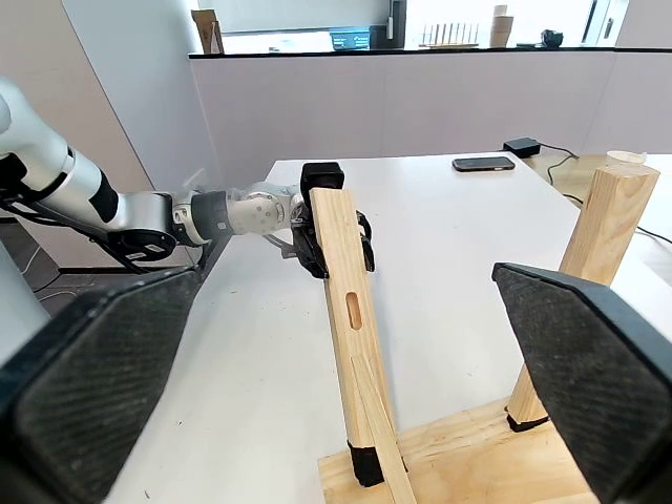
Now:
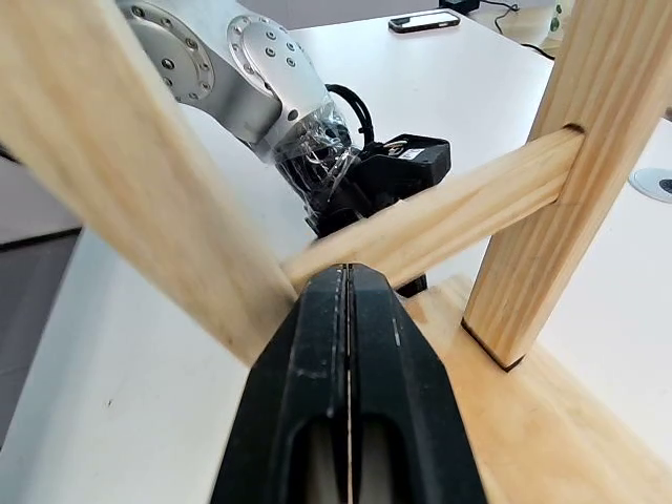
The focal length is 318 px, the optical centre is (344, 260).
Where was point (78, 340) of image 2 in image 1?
[173, 378]
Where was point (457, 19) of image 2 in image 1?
[512, 165]
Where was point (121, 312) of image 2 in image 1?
[202, 364]
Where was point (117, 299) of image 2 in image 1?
[202, 355]
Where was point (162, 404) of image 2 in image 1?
[210, 436]
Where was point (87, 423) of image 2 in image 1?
[165, 436]
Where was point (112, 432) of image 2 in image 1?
[178, 446]
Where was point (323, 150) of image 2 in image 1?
hidden
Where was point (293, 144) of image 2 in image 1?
hidden
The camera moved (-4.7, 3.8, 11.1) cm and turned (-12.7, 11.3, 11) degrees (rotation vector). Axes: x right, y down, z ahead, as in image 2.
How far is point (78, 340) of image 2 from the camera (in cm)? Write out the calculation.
Match in image 1: (173, 378)
Lens distortion: small
Without the rotation = (173, 378) rotated by (12.7, -11.3, -11) degrees = (120, 350)
Parallax in x = 120 − 78 = 42 px
Pixels from centre = 120 − 344 = -224 px
Depth = (focal length × move right − pixels from centre × move ahead) / parallax = (318 × (-4.7) − (-224) × 11.1) / 42 = (-1494.6 − (-2486.4)) / 42 = 991.8 / 42 = 23.6 cm
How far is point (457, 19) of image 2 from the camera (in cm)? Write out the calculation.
Match in image 1: (512, 165)
Lens distortion: small
Without the rotation = (512, 165) rotated by (12.7, -11.3, -11) degrees = (424, 66)
Parallax in y = 66 − 19 = 47 px
Pixels from centre = 66 − 260 = -194 px
Depth = (focal length × move down − pixels from centre × move ahead) / parallax = (318 × 3.8 − (-194) × 11.1) / 47 = (1208.4 − (-2153.4)) / 47 = 3361.8 / 47 = 71.5 cm
